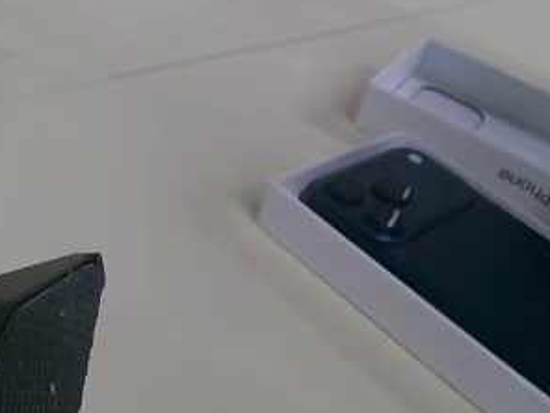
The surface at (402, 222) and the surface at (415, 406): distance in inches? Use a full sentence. Between the surface at (402, 222) and the surface at (415, 406), the distance is 2.8 inches.
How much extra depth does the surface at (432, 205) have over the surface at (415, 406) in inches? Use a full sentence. The extra depth of the surface at (432, 205) over the surface at (415, 406) is 2.4 inches.
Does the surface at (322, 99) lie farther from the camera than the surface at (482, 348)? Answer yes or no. Yes
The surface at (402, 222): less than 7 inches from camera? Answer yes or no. No
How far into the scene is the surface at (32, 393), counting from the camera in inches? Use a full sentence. The surface at (32, 393) appears at a camera distance of 3.0 inches.
